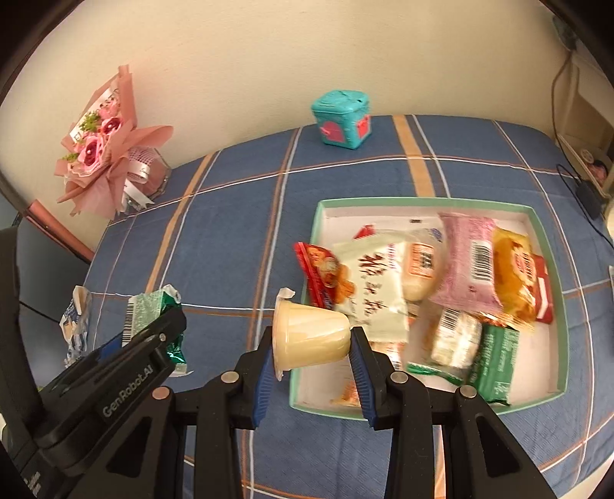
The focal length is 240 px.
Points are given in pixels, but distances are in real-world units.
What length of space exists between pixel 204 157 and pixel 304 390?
0.557 m

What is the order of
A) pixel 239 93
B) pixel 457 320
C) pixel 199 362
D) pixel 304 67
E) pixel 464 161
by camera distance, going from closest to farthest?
pixel 457 320
pixel 199 362
pixel 464 161
pixel 304 67
pixel 239 93

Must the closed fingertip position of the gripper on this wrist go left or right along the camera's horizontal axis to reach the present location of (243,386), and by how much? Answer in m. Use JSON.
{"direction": "left", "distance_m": 0.025}

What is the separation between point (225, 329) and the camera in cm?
27.0

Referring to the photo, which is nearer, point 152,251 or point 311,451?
point 311,451

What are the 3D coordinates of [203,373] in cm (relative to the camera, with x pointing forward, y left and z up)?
(25.0, 13.3, -12.8)

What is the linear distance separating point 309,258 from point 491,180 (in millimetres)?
300

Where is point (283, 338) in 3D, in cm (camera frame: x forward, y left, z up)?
(11.0, 1.3, -3.3)

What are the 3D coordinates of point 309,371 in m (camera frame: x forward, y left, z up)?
(0.222, 0.002, -0.101)

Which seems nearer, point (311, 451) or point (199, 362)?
point (311, 451)

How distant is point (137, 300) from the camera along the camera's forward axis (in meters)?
0.146

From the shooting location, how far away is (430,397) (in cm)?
6.8

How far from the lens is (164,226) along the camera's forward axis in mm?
408

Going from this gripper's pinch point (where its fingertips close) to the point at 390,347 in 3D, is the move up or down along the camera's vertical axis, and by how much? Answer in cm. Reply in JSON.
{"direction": "down", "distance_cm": 2.7}

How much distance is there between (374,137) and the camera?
361 millimetres

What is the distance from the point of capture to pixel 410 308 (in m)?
0.204

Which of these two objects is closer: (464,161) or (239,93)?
(464,161)

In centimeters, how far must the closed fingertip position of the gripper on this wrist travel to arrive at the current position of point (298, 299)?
13.5

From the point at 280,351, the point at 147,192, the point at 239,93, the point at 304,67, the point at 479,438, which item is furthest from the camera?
the point at 147,192

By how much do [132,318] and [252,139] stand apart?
504mm

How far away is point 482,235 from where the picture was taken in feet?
0.546

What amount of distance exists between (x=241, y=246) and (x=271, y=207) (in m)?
0.072

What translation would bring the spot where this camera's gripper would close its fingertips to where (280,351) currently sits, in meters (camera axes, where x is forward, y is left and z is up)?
(-0.020, 0.016, -0.003)

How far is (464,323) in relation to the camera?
17.3 cm

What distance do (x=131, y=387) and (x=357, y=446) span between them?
200 millimetres

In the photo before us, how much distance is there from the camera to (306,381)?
21.7 centimetres

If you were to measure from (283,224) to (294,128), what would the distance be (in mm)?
305
